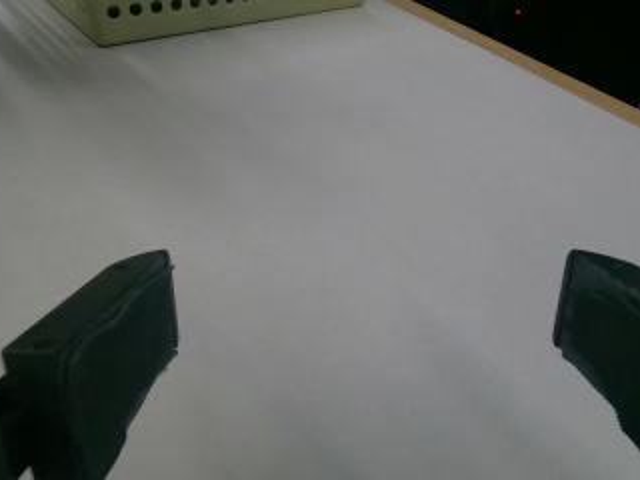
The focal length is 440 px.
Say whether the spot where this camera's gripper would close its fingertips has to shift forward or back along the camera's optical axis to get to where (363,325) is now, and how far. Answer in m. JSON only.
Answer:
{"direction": "forward", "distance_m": 0.058}

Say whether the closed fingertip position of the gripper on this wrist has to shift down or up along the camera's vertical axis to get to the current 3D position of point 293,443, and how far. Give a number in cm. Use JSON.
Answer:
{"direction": "down", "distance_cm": 5.7}

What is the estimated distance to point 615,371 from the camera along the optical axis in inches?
3.04

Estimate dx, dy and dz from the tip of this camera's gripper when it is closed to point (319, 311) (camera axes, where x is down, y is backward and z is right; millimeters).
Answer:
(22, -60, -12)

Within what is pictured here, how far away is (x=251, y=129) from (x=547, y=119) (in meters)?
0.22

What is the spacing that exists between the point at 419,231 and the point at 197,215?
106 mm

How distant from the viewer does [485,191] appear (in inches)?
9.71

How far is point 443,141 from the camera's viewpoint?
0.909 ft

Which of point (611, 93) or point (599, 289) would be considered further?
point (611, 93)

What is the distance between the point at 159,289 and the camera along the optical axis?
85 millimetres

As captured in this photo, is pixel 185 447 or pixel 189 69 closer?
pixel 185 447

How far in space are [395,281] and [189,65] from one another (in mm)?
214

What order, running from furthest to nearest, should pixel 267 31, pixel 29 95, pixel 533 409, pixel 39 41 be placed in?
pixel 267 31 → pixel 39 41 → pixel 29 95 → pixel 533 409

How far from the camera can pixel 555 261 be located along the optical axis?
0.698ft

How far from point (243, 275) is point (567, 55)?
1867 mm

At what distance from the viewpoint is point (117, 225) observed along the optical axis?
18.8 centimetres

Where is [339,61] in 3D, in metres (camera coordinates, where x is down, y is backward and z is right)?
(-0.139, -0.338, 0.015)

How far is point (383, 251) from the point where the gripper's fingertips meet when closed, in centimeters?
9.0

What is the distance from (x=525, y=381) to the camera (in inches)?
6.41

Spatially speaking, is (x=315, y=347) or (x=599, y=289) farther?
(x=315, y=347)

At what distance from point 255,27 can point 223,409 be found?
32.0cm

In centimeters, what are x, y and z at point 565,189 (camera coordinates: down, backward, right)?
(-3.1, -26.0, 14.9)

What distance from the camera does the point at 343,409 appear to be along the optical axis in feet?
0.48

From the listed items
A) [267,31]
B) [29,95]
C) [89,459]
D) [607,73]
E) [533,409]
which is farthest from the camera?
[607,73]

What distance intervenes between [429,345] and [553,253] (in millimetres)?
97

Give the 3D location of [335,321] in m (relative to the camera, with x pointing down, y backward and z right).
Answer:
(0.032, -0.170, 0.006)

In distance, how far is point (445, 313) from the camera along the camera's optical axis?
0.591ft
